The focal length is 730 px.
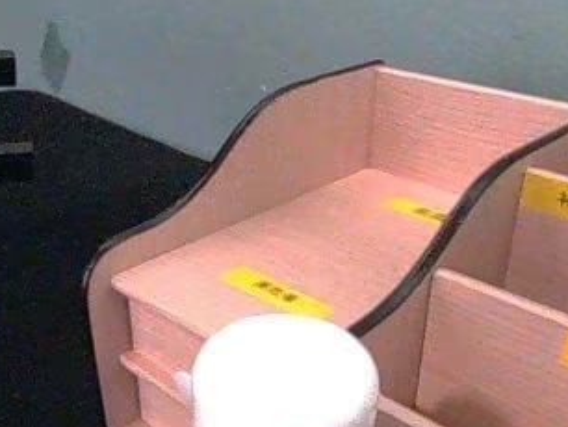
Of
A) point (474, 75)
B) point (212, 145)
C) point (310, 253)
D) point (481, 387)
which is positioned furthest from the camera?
point (212, 145)

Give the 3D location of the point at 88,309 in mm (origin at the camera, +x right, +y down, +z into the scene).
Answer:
(-78, 38, 285)

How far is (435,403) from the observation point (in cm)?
26.7

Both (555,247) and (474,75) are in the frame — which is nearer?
(555,247)

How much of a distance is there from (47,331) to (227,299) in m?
0.172

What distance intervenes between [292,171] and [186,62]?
0.316 metres

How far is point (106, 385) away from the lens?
0.302 metres

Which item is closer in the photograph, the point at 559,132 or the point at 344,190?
the point at 559,132

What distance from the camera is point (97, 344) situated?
29.2cm

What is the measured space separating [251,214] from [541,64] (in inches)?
7.30

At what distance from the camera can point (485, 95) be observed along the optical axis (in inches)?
13.59

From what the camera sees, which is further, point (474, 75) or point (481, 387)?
point (474, 75)

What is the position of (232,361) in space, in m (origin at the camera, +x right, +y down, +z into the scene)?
(-0.009, 0.026, 0.124)

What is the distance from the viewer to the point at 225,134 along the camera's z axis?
2.060 ft

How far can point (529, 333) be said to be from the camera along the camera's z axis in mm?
232

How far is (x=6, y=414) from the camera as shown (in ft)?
1.093

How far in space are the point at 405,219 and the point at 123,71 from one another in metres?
0.448

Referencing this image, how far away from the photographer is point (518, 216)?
29.2cm

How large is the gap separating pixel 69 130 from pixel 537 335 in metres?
0.580

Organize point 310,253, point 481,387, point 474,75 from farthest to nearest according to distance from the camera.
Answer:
point 474,75 > point 310,253 > point 481,387

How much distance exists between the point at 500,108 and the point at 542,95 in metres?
0.086

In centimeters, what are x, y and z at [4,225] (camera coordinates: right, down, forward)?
(-20.4, 0.9, 52.4)

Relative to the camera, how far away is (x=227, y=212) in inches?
12.92
